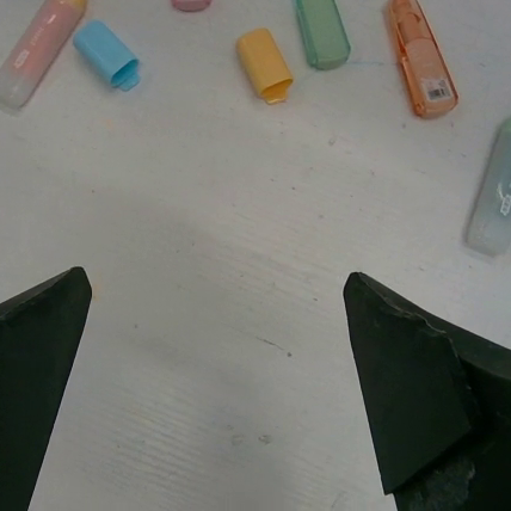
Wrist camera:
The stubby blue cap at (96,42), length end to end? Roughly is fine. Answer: It's 2 inches long.
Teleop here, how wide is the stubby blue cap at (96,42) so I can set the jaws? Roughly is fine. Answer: 1 inch or so.
